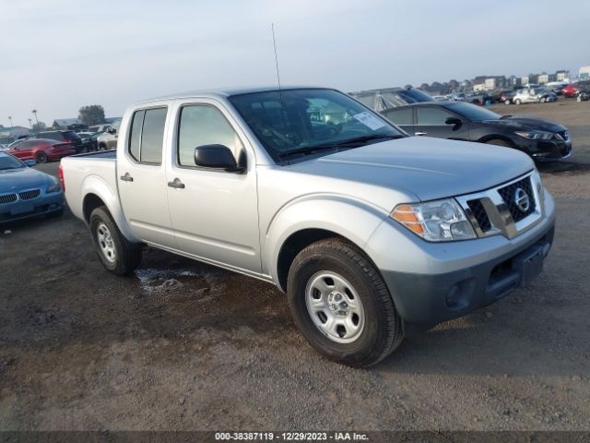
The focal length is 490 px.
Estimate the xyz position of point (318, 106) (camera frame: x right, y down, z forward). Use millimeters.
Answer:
(202, -984, 4188)

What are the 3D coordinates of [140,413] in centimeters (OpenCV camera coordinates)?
(-93, 116, 295)

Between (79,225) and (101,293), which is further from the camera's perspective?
(79,225)

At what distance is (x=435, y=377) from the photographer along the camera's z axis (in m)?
3.03

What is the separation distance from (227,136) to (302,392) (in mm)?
1949

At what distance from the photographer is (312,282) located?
3.23 m

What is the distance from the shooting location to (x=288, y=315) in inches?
161

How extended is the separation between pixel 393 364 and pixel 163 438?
1.49 m

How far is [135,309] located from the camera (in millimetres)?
4535

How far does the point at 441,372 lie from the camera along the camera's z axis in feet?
10.1

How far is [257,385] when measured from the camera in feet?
10.3

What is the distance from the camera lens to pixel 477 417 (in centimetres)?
263

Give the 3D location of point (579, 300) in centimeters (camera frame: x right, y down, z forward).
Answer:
(221, 61, 379)

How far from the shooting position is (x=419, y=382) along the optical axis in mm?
3002

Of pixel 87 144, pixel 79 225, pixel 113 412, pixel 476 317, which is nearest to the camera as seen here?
pixel 113 412

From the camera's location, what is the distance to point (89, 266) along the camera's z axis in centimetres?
604

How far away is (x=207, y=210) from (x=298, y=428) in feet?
6.07

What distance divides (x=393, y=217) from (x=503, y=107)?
145 ft

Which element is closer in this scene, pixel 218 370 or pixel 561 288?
pixel 218 370

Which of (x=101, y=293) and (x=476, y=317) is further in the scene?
(x=101, y=293)

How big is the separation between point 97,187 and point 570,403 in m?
4.64

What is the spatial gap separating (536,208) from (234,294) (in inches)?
106

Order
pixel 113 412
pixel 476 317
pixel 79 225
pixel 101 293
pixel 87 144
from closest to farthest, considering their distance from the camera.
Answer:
pixel 113 412, pixel 476 317, pixel 101 293, pixel 79 225, pixel 87 144
